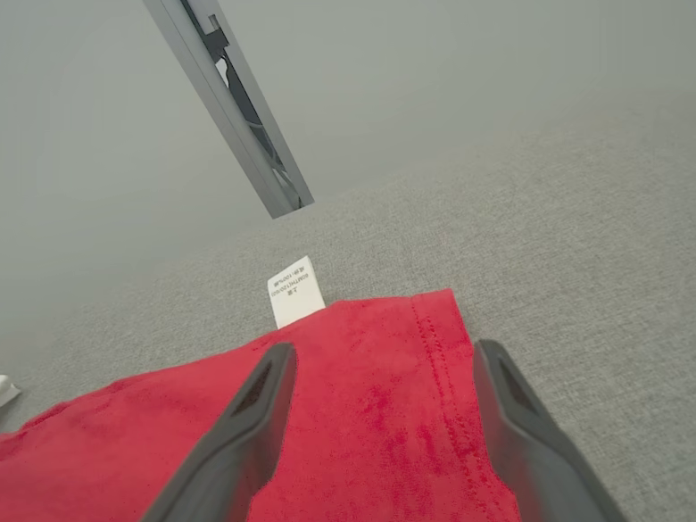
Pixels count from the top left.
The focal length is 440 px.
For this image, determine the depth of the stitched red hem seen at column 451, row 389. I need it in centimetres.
approx. 15.1 cm
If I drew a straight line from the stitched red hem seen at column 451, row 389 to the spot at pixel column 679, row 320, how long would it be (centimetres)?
approx. 8.9 cm
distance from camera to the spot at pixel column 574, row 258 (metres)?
approx. 0.194 m
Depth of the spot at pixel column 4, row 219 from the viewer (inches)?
approx. 25.2 in
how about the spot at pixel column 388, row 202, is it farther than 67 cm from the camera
no
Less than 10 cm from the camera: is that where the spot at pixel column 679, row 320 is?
no
